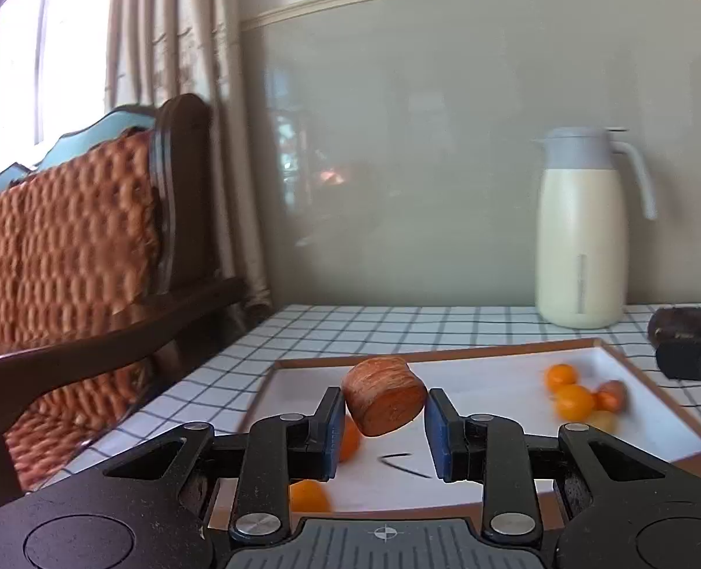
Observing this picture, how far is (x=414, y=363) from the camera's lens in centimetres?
41.3

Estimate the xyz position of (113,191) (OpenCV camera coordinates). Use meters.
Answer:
(-0.424, -0.165, 0.680)

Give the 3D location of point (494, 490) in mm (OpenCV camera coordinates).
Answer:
(25, 37, 68)

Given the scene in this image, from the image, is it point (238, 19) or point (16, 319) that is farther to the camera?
point (16, 319)

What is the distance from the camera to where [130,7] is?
694mm

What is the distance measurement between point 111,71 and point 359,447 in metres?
0.890

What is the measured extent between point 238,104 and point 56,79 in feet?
3.077

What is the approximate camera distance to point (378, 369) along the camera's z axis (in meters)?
0.152

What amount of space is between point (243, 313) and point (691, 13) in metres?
1.007

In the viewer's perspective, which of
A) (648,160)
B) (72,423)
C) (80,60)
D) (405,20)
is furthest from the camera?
(80,60)

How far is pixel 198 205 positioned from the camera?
725 millimetres

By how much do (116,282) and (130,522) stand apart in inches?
27.81

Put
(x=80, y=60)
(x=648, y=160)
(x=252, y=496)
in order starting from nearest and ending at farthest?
(x=252, y=496), (x=648, y=160), (x=80, y=60)

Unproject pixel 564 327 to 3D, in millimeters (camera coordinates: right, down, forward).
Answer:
(293, 59, 545)

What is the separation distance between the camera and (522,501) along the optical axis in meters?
0.063

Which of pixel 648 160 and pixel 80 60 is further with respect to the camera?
pixel 80 60

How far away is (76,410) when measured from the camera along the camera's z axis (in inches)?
28.24

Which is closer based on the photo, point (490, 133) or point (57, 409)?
point (490, 133)

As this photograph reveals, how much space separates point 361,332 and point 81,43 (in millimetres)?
1266

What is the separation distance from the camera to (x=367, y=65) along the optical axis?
2.247ft

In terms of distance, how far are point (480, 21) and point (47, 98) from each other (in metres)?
1.372

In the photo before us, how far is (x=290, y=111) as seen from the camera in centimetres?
75.1

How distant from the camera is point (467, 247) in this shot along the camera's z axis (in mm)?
705
